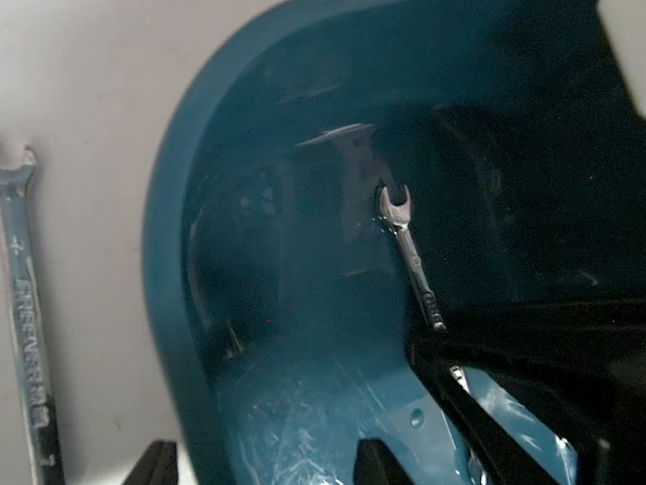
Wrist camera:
Question: gripper-frame offset to the small silver wrench at (397, 213)? Reply in plain English.
Answer: In the end effector's own frame, reaching the small silver wrench at (397, 213) takes a move of 0.046 m right, 0.027 m up and 0.070 m forward.

